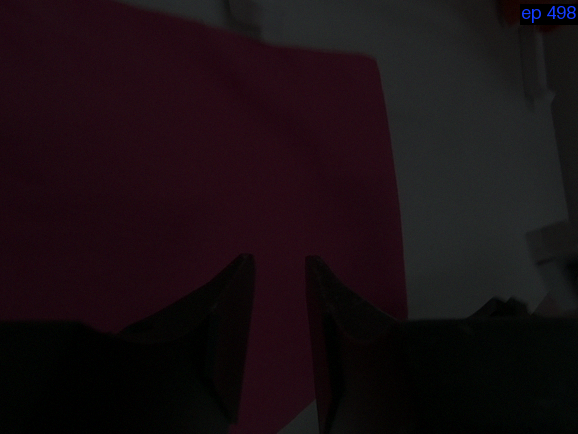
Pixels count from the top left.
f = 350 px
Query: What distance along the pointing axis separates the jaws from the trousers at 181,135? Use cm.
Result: 9.5 cm
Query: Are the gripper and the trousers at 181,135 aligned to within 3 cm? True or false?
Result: False
